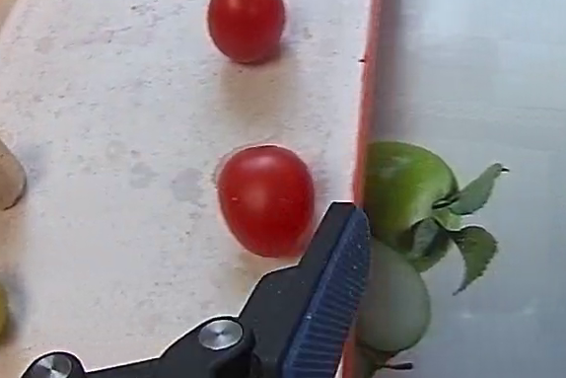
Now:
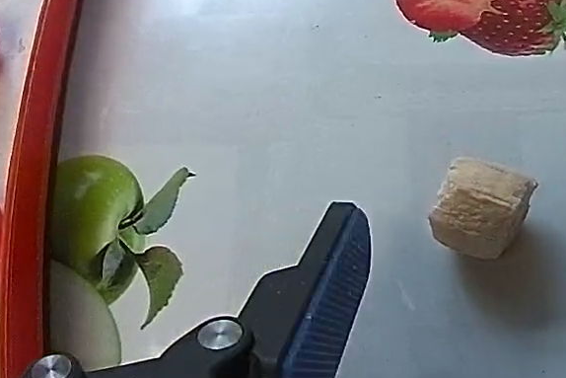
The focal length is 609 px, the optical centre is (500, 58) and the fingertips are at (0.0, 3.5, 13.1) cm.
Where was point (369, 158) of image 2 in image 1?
out of view
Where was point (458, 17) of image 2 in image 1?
out of view
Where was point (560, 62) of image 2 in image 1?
out of view
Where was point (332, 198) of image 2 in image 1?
out of view
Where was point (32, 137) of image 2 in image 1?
[368, 119]
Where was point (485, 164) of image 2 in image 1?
out of view
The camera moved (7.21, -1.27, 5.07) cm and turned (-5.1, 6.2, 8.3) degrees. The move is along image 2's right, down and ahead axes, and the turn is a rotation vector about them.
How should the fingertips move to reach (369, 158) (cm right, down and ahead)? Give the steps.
In image 1: out of view, so can't triangulate
Depth ≈ 16.5 cm
Right of the camera ≈ -3.7 cm
Down from the camera ≈ 2.8 cm
From the fingertips = (right, down, depth) − fingertips = (-3.7, 2.8, 16.5) − (0.0, 3.5, 13.1) = (-3.7, -0.7, 3.4) cm
Is that point where the fingertips would close? no
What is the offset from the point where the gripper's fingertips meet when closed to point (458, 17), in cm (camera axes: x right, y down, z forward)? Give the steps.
In image 1: out of view, so can't triangulate
Depth ≈ 19.4 cm
Right of the camera = (x − centre x) × depth ÷ focal length = (458 − 500) × 19.4 ÷ 609 = -1.3 cm
Down from the camera = (y − centre y) × depth ÷ focal length = (17 − 58) × 19.4 ÷ 609 = -1.3 cm
From the fingertips = (right, down, depth) − fingertips = (-1.3, -1.3, 19.4) − (0.0, 3.5, 13.1) = (-1.3, -4.8, 6.3) cm
Is that point where the fingertips would close? no
